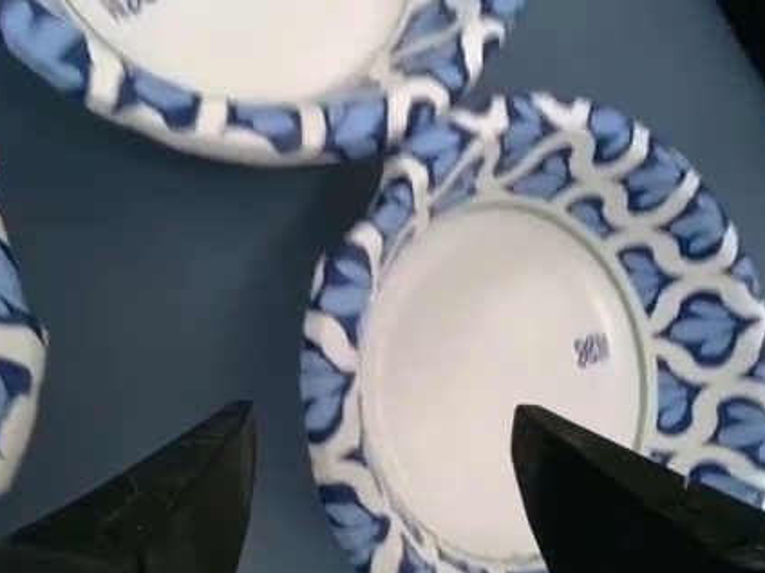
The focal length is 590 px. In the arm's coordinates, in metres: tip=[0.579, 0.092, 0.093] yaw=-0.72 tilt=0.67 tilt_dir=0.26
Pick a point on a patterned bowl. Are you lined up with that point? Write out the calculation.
Patterned bowl: pixel (536, 281)
Where the gripper would land if it went straight down: (297, 430)
Offset right in the image ≈ 0.112 m
Offset up in the image ≈ 0.059 m
Image right, in the arm's axes = (cos(yaw), sin(yaw)) = (cos(-0.72), sin(-0.72)) = (0.752, -0.659)
Image up, in the arm's axes = (-sin(yaw), cos(yaw)) = (0.659, 0.752)
Move = offset right × image right + offset up × image up = 0.112 × (0.752, -0.659) + 0.059 × (0.659, 0.752) = (0.123, -0.029) m
New position = tip + move = (0.579, 0.092) + (0.123, -0.029) = (0.702, 0.063) m
Length of the move = √(0.123² + (-0.029)²) = 0.126 m
Lined up (within 0.02 m)? 0.126 ≥ 0.02, so no
